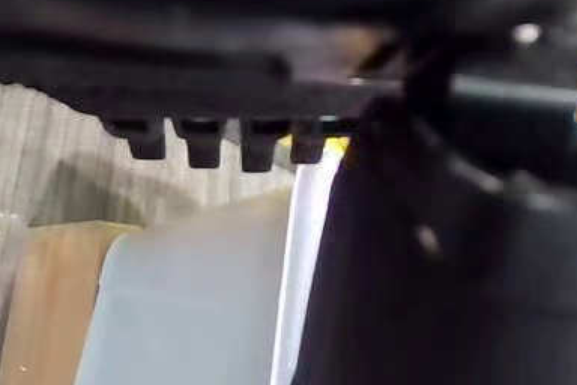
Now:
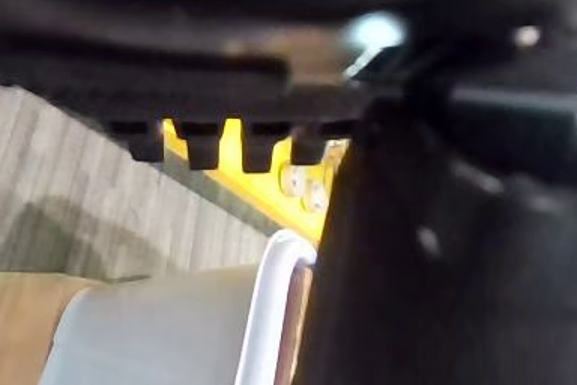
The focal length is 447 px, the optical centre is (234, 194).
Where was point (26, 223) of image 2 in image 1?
[60, 179]
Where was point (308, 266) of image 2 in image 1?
hidden
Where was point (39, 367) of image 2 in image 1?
[88, 312]
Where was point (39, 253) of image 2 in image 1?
[77, 207]
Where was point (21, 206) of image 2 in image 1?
[54, 164]
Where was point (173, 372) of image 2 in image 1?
[215, 301]
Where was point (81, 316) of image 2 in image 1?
[121, 259]
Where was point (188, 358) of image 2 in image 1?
[228, 286]
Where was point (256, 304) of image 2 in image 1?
[294, 222]
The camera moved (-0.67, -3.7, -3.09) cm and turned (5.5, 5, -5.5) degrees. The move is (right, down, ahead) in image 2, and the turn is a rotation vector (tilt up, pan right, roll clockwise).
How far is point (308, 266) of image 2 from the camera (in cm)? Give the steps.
Match in image 1: hidden, so can't triangulate
Estimated depth: about 45.2 cm
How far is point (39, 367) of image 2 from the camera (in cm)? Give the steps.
Match in image 1: (88, 312)
Lens distortion: small
With the camera's turn undone = (88, 312) rotated by (-5.5, -5, 5.5) degrees = (25, 347)
Shift in y = 347 - 367 = -20 px
Pixels from centre = 347 - 194 = 153 px
Depth = (focal length * move down - pixels from centre * move ahead) / shift = (447 * (-3.7) - 153 * (-3.09)) / (-20) = (-1653.9 - (-472.77)) / (-20) = -1181.13 / (-20) = 59.1 cm
